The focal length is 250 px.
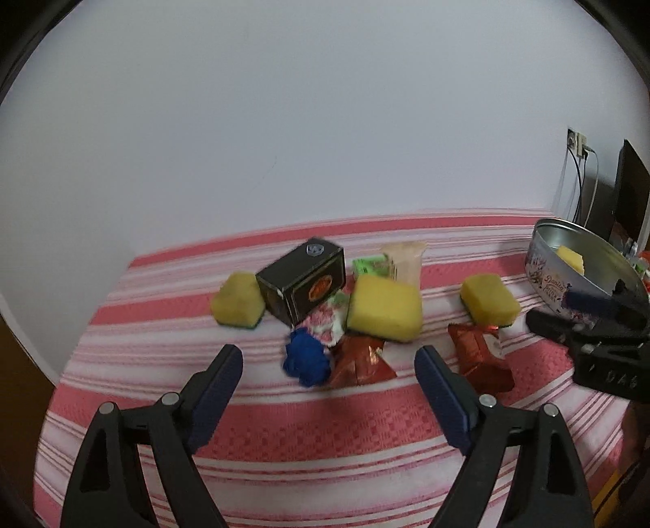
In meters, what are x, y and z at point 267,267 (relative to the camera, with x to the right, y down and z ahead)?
(-0.061, -0.010, 0.249)

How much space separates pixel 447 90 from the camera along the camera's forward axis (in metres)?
0.36

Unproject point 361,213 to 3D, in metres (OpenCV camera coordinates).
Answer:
(0.069, -0.131, 0.496)

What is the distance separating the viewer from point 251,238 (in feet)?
1.50

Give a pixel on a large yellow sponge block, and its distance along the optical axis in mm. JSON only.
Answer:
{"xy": [384, 304], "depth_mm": 216}

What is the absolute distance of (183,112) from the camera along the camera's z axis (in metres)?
0.32

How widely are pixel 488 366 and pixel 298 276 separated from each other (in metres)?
0.18

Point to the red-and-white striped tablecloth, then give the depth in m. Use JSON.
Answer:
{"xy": [325, 431], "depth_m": 0.167}

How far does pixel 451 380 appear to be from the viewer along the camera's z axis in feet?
0.26

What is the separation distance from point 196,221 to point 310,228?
0.770ft

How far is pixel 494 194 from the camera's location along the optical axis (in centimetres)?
51.4

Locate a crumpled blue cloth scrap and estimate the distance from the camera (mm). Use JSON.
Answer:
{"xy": [307, 359], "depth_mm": 195}

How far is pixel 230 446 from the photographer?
15.4 centimetres

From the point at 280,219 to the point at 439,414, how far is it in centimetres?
45.3

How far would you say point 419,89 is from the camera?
357 mm

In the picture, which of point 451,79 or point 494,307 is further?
point 451,79

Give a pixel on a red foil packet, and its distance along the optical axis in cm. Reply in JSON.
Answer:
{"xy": [362, 363], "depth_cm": 18.8}

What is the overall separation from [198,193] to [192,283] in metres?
0.18

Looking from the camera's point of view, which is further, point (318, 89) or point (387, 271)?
point (318, 89)

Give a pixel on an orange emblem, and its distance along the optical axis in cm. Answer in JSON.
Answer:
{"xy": [320, 288], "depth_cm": 25.2}

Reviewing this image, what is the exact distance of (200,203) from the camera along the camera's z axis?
426mm

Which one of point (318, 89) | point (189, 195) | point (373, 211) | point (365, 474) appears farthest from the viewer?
point (373, 211)
